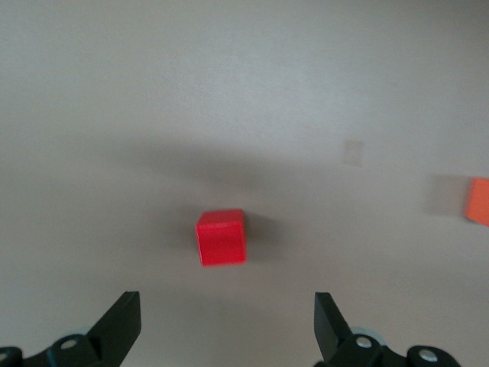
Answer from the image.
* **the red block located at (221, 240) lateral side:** left
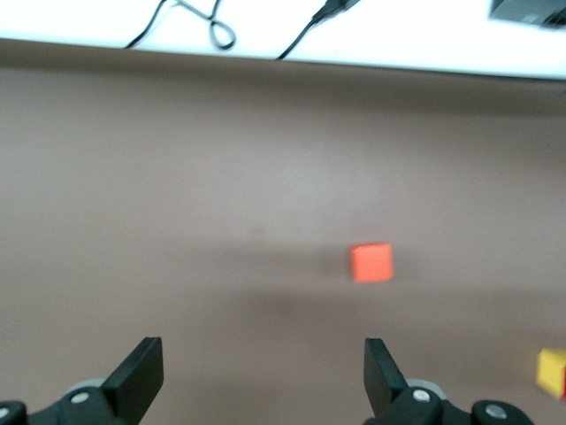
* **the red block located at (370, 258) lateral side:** right
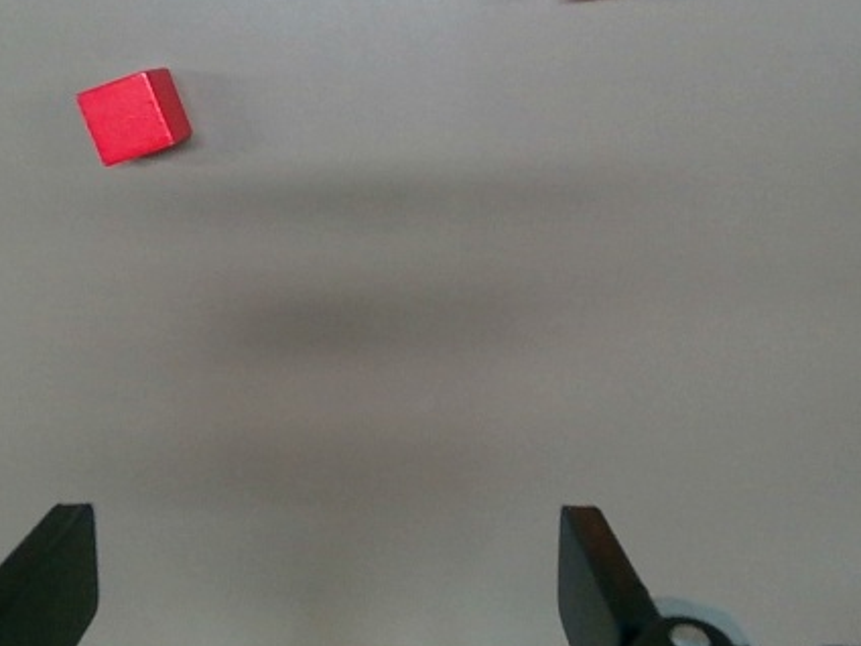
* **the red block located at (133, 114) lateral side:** left
